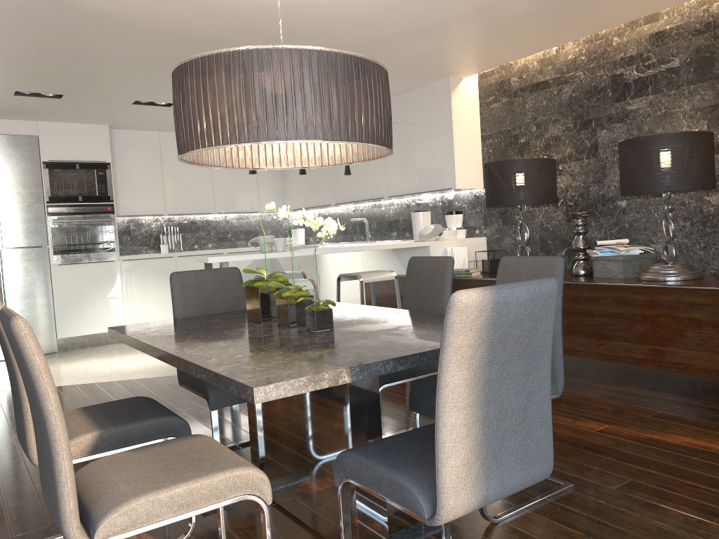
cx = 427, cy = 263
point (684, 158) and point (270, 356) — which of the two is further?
point (684, 158)

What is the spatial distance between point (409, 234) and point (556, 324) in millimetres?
4481

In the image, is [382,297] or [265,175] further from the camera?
[265,175]

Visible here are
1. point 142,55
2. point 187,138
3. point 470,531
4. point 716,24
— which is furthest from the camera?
point 142,55

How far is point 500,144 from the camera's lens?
5.73 metres

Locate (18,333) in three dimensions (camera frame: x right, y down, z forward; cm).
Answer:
(-92, 16, 139)

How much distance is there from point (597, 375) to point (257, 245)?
5.81 meters

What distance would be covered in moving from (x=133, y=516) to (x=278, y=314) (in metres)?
1.02

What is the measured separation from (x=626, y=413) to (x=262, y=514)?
2.39 metres

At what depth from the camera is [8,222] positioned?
6.43m

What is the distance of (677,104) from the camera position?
14.3 feet

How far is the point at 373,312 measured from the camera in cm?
268

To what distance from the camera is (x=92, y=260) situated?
6.93 meters

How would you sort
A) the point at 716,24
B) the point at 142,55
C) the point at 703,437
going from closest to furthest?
the point at 703,437, the point at 716,24, the point at 142,55

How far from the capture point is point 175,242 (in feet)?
25.7

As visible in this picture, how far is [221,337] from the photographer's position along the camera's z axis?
2.24 metres

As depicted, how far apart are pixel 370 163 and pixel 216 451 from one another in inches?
208

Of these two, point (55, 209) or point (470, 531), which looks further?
point (55, 209)

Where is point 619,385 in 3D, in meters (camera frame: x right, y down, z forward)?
(1.28, 0.81, 4.10)

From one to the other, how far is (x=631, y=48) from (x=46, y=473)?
4483 mm

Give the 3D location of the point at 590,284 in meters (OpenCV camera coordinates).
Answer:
(1.11, 0.14, 4.21)

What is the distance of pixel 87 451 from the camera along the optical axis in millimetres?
2072

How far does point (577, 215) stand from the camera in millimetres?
4660
